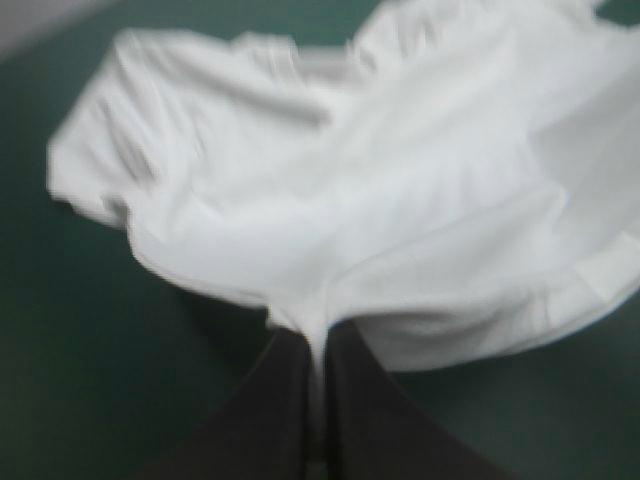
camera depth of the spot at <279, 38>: 21.3 inches
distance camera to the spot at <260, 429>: 2.7 inches
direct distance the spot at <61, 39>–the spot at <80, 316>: 12.8 inches
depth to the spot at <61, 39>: 21.7 inches
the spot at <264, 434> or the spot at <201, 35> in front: the spot at <264, 434>
